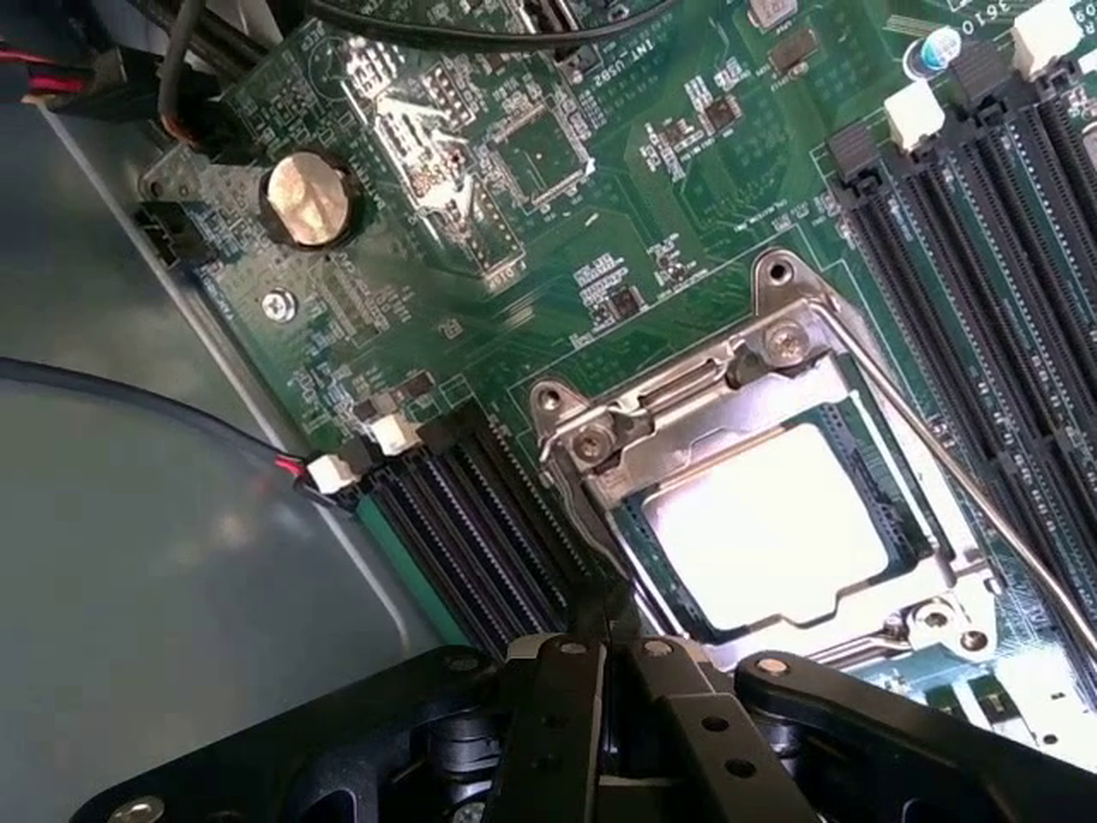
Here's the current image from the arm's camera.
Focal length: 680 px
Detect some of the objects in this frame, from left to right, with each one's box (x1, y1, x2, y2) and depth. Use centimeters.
- black cable: [0, 357, 303, 463], 13.3 cm
- green motherboard: [144, 0, 1034, 477], 14.6 cm
- black cable: [158, 0, 206, 144], 12.3 cm
- silver screw: [261, 288, 297, 324], 16.5 cm
- black cable: [305, 0, 680, 53], 11.3 cm
- silver screw: [572, 425, 614, 463], 15.3 cm
- silver screw: [764, 322, 811, 367], 13.6 cm
- black memory slot: [900, 165, 1097, 549], 13.1 cm

